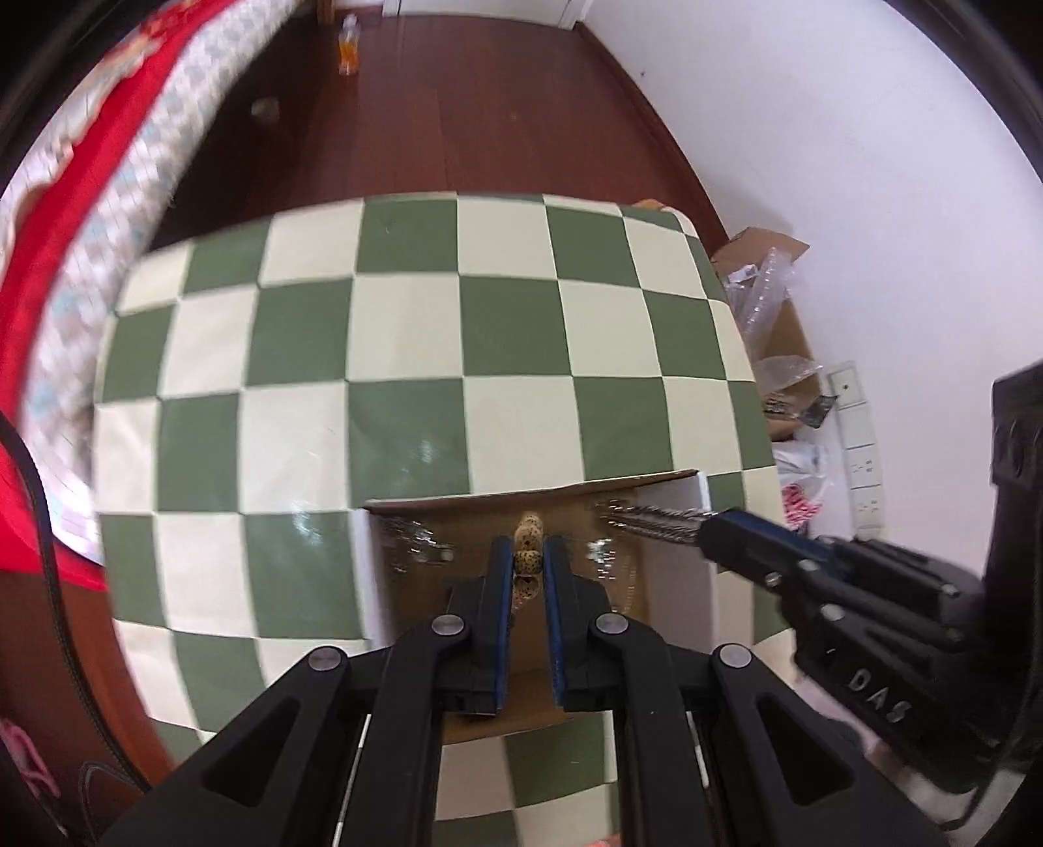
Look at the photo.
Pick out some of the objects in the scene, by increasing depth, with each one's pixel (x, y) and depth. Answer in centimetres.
1. open cardboard box: [675, 588], 23.0 cm
2. white power strip: [862, 464], 63.0 cm
3. brown cardboard box: [751, 245], 64.0 cm
4. clear plastic packaging: [761, 307], 73.8 cm
5. clear plastic packaging: [774, 374], 74.0 cm
6. clear plastic packaging: [737, 288], 76.8 cm

